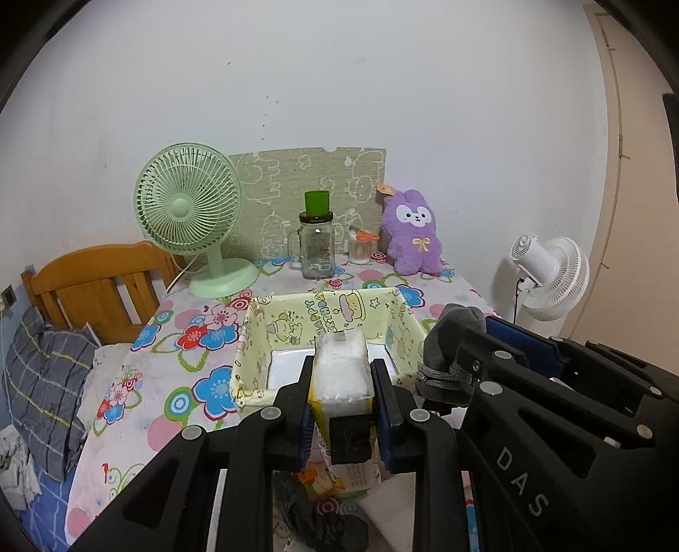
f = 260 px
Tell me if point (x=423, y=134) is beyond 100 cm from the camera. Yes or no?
No
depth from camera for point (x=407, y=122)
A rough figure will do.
21 in
